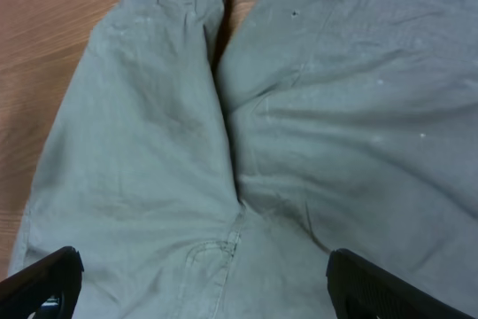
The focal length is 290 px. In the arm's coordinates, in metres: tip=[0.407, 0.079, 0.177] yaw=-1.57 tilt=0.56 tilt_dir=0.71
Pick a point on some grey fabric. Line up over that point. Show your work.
Grey fabric: at (209, 181)
Going straight down, the gripper lands at: (280, 193)
Error right in the picture ~ -0.072 m
Error up in the picture ~ 0.008 m
Picture right, in the arm's axes = (cos(yaw), sin(yaw)) = (cos(-1.57), sin(-1.57)) = (0.001, -1.000)
Picture up, in the arm's axes = (-sin(yaw), cos(yaw)) = (1.000, 0.001)
Move = error right * picture right + error up * picture up = -0.072 * (0.001, -1.000) + 0.008 * (1.000, 0.001) = (0.008, 0.072) m
Goal = tip + move = (0.407, 0.079) + (0.008, 0.072) = (0.415, 0.151) m
Distance to move = sqrt(0.008**2 + 0.072**2) = 0.072 m
Lined up before the move (within 0.02 m)? 0.072 >= 0.02, so no
